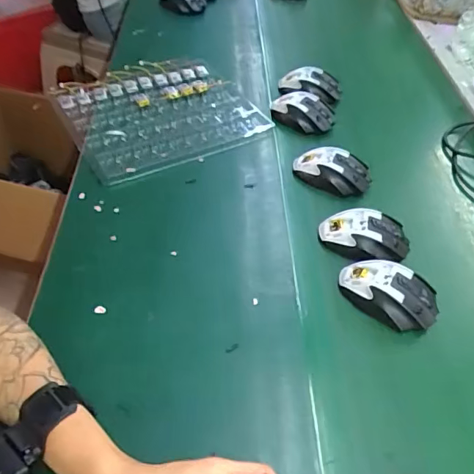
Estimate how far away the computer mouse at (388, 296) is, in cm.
54.9
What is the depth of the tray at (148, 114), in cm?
76.8
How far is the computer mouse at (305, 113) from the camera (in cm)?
80.4
